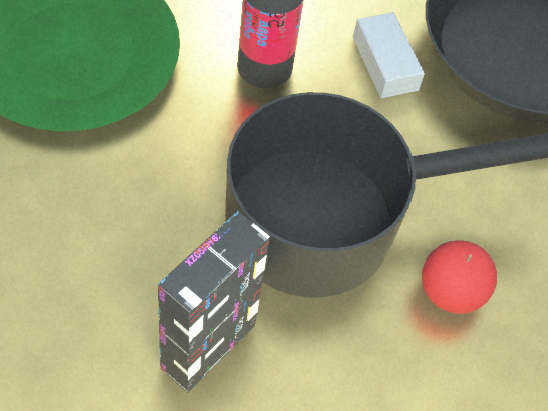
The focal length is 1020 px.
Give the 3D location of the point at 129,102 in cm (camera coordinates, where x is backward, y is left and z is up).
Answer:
(-103.5, 14.7, 10.5)

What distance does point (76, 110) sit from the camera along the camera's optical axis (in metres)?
1.029

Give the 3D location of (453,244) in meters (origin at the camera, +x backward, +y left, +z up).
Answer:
(-0.931, -0.163, -0.035)

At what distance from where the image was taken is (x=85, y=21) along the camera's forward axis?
109.9 centimetres

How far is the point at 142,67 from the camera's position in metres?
1.067

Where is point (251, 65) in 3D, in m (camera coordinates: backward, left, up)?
(-1.052, 0.023, 0.144)

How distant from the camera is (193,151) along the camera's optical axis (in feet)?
3.371

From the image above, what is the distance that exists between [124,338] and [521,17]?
578 millimetres

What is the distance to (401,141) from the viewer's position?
93.8cm

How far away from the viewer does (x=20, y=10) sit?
109.5 cm

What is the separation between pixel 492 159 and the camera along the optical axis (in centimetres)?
92.6

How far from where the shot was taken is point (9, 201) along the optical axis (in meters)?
0.979

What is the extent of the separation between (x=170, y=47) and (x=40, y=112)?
15.5cm

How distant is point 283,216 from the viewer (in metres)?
0.993
